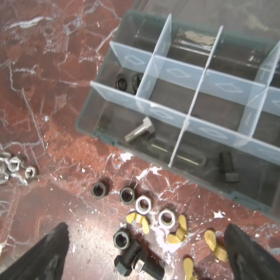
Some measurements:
pixel column 186, row 198 observed depth: 23.0 centimeters
distant one of pixel column 133, row 72, pixel column 209, row 233: pixel column 133, row 72
camera depth of the brass wing nuts at column 178, row 233: 21.2 centimeters
larger camera distance pixel column 65, row 163 or pixel column 217, row 203: pixel column 65, row 163
Euclidean distance the brass wing nuts at column 178, row 233 to pixel column 228, row 167: 10.7 centimeters
pixel column 212, row 178 → pixel column 65, row 163 length: 24.2 centimeters
distance from pixel column 133, row 72 to pixel column 186, row 198: 21.5 centimeters
